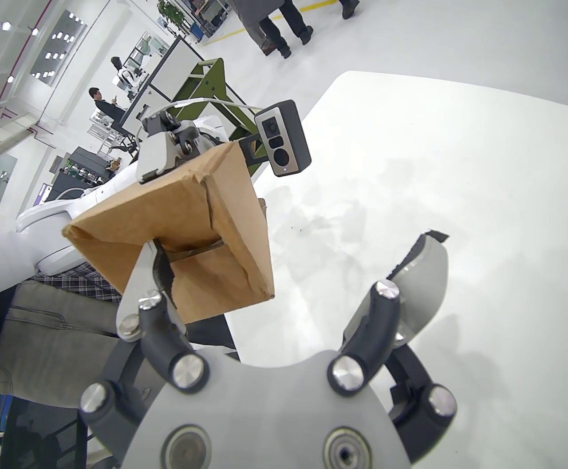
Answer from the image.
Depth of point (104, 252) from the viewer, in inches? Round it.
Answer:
approximately 4 in
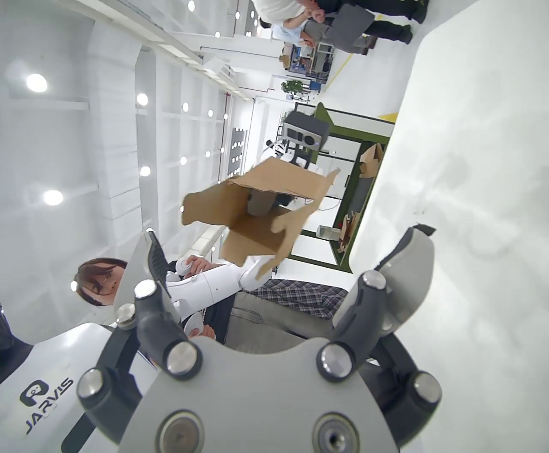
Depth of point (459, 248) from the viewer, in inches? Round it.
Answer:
approximately 10 in
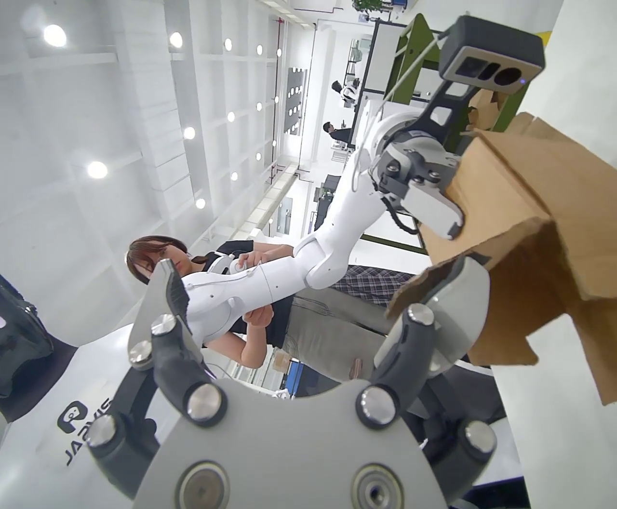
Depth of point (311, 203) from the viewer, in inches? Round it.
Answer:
approximately 242 in
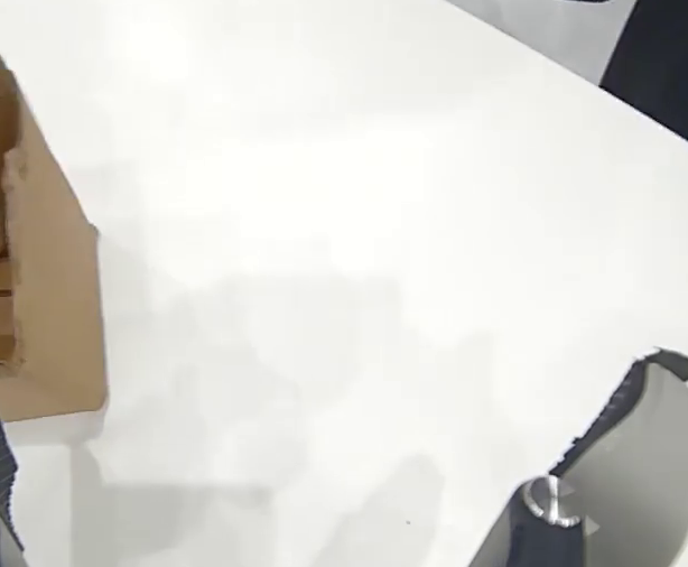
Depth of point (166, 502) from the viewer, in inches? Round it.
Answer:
approximately 8 in
